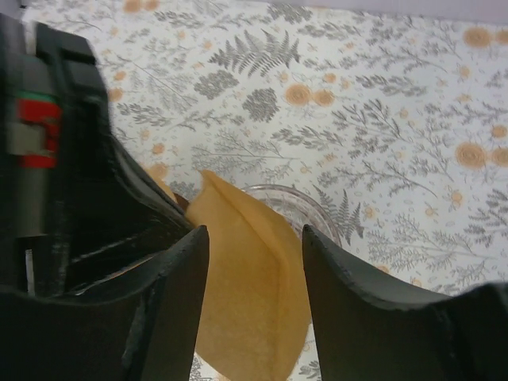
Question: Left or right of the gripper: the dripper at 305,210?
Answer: Right

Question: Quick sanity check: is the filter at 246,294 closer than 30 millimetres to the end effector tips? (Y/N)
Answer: N

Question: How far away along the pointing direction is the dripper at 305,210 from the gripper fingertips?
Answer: 182 millimetres

